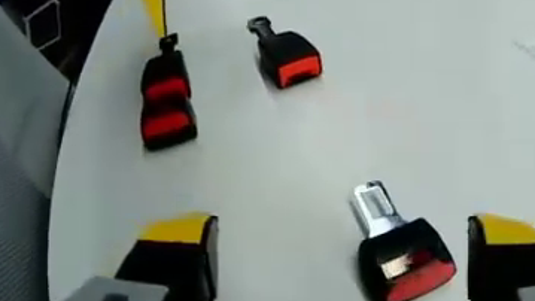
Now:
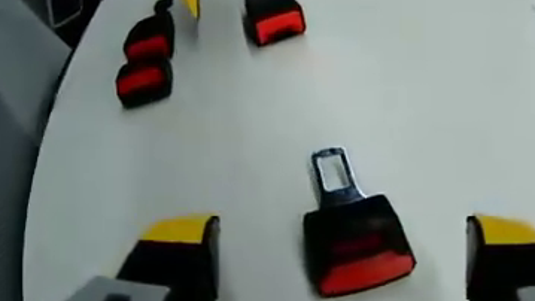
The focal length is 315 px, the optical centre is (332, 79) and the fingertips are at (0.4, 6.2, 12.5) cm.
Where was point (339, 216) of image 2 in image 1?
[388, 239]
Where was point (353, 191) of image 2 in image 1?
[397, 217]
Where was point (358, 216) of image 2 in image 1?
[405, 238]
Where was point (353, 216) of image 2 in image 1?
[401, 238]
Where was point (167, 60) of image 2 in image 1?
[187, 101]
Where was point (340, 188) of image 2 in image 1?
[384, 215]
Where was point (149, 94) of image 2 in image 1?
[175, 137]
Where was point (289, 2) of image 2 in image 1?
[306, 46]
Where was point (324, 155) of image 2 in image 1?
[363, 188]
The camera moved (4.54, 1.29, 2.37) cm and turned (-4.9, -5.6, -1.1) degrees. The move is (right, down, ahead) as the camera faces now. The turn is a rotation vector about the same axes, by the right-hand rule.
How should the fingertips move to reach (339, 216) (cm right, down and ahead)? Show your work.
In image 1: (388, 239)
Lens distortion: too large to triangulate
Estimated depth ≈ 14.5 cm
Right of the camera ≈ 0.3 cm
Down from the camera ≈ 6.8 cm
Offset = (right, down, depth) - fingertips = (0.3, 6.8, 14.5) - (0.4, 6.2, 12.5) = (-0.1, 0.6, 2.0) cm
Between the fingers? no
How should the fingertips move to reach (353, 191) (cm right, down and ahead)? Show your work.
In image 1: (397, 217)
Lens distortion: large, but it mostly cancels out here
Without the rotation = (397, 217) rotated by (4.9, 5.6, 1.1) degrees = (425, 190)
Shift in x = 425 - 353 = 72 px
Pixels from centre = 425 - 332 = 93 px
Depth = (focal length × move right - pixels from centre × move ahead) / shift = (315 × 4.54 - 93 × 2.37) / 72 = (1430.1 - 220.41) / 72 = 1209.69 / 72 = 16.8 cm
Right of the camera ≈ 1.2 cm
Down from the camera ≈ 6.3 cm
Offset = (right, down, depth) - fingertips = (1.2, 6.3, 16.8) - (0.4, 6.2, 12.5) = (0.8, 0.1, 4.3) cm
Between the fingers? no
